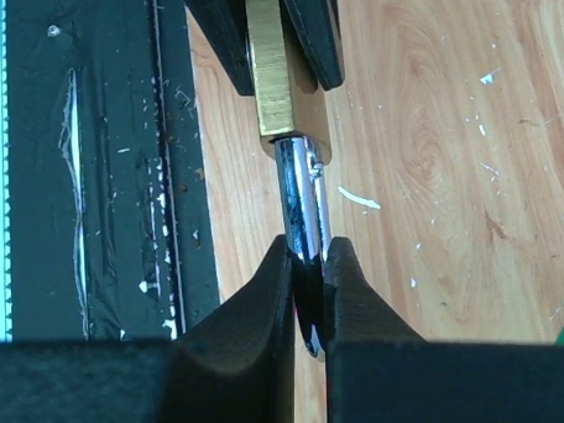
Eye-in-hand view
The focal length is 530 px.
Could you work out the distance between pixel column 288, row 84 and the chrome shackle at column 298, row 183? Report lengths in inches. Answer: About 0.9 in
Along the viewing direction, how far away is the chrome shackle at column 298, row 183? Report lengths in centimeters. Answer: About 12.9 cm
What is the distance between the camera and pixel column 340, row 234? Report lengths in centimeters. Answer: About 38.5 cm
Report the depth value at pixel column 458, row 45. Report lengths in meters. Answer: About 0.396 m
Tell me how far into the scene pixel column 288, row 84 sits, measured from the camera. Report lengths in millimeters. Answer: About 123 mm
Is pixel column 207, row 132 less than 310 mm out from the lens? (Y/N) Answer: N
